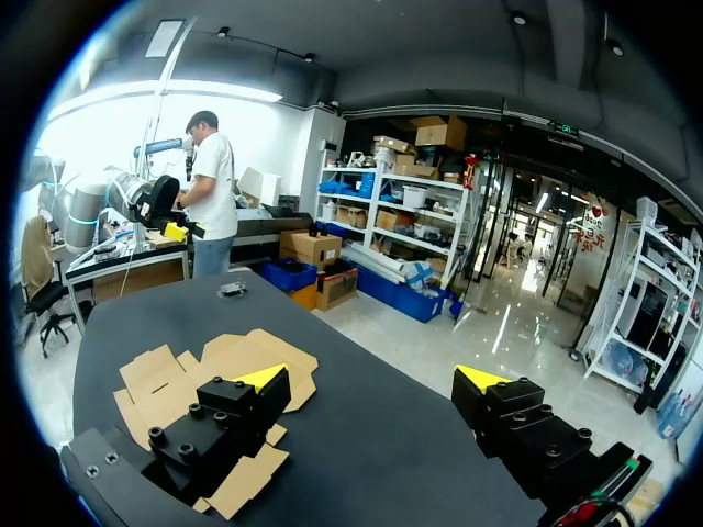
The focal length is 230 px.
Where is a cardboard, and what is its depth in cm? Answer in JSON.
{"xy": [387, 220], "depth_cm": 283.2}
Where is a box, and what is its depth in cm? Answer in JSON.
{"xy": [319, 251], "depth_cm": 208.9}
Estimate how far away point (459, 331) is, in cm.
220.9
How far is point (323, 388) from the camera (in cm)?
39.6
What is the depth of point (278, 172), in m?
3.094
